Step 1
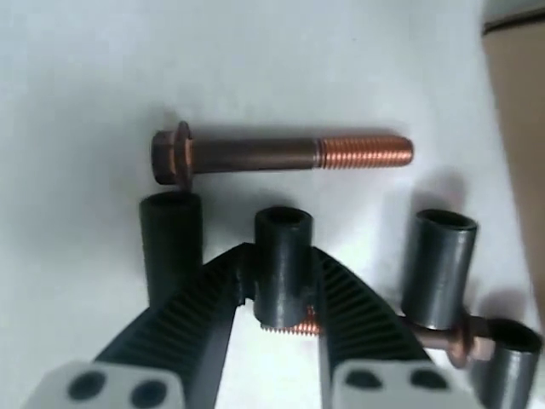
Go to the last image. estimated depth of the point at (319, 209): 148 mm
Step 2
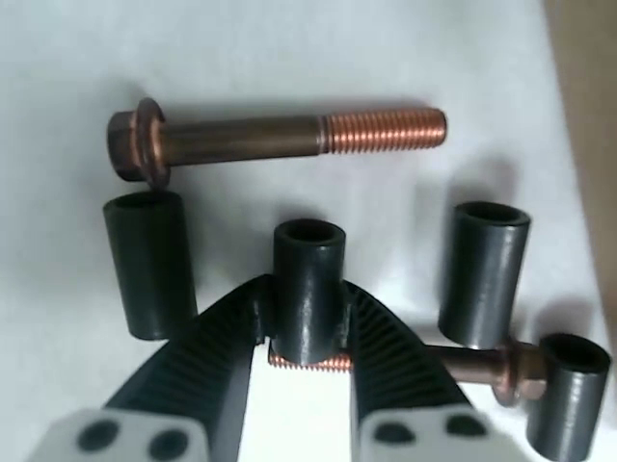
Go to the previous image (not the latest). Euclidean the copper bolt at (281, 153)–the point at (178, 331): 65 mm
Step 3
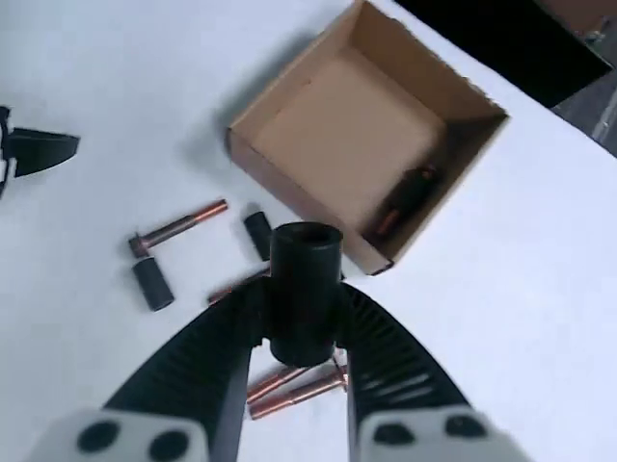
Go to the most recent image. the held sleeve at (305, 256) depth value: 119 mm
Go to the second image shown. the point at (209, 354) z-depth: 100 mm
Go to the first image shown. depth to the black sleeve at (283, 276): 125 mm
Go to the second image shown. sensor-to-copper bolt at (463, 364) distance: 135 mm
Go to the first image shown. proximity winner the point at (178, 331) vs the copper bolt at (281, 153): The point at (178, 331)
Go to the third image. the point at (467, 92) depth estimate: 336 mm
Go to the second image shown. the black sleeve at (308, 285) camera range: 116 mm
